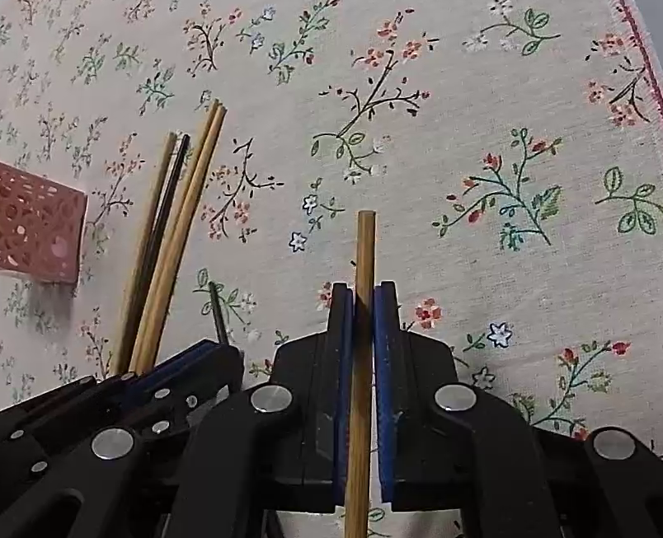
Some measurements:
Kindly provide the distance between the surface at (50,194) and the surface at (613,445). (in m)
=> 0.359 m
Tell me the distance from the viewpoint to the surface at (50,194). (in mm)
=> 321 mm
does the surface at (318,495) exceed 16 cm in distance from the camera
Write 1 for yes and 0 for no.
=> 0
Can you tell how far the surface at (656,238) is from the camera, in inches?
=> 5.9 in
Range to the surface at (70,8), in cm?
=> 41.3 cm
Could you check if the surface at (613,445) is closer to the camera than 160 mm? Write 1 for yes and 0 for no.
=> 1
